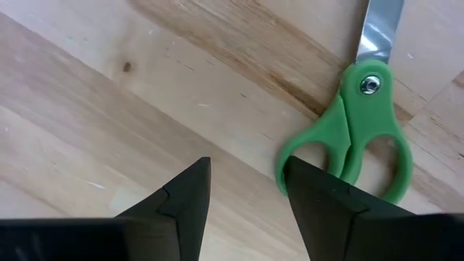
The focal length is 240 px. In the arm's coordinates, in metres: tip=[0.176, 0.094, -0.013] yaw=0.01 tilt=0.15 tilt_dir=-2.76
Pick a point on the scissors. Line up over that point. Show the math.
Scissors: pixel (358, 119)
Spot straight below the gripper: (253, 169)
Gap right in the picture ≈ 0.039 m
Gap up in the picture ≈ 0.028 m
Picture right, in the arm's axes = (cos(yaw), sin(yaw)) = (cos(0.01), sin(0.01)) = (1.000, 0.010)
Picture up, in the arm's axes = (-sin(yaw), cos(yaw)) = (-0.010, 1.000)
Move = gap right × picture right + gap up × picture up = 0.039 × (1.000, 0.010) + 0.028 × (-0.010, 1.000) = (0.039, 0.028) m
Goal = tip + move = (0.176, 0.094) + (0.039, 0.028) = (0.215, 0.122) m
Distance to move = √(0.039² + 0.028²) = 0.048 m
Lined up before the move (within 0.02 m)? 0.048 ≥ 0.02, so no
